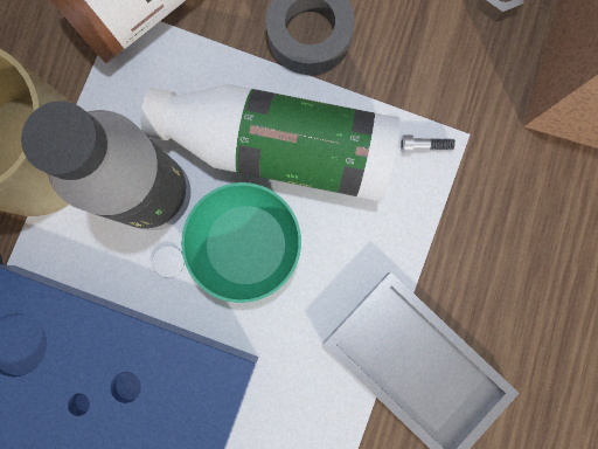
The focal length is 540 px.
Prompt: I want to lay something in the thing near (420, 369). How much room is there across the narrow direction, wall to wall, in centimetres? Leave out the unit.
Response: 4.9

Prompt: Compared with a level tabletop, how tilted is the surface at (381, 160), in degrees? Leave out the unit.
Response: 17

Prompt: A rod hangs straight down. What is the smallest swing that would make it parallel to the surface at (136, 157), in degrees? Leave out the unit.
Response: 23

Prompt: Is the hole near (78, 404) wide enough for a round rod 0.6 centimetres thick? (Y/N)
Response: Y.

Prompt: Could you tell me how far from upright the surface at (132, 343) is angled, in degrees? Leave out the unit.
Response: 90

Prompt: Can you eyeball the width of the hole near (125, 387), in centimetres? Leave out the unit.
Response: 1.8

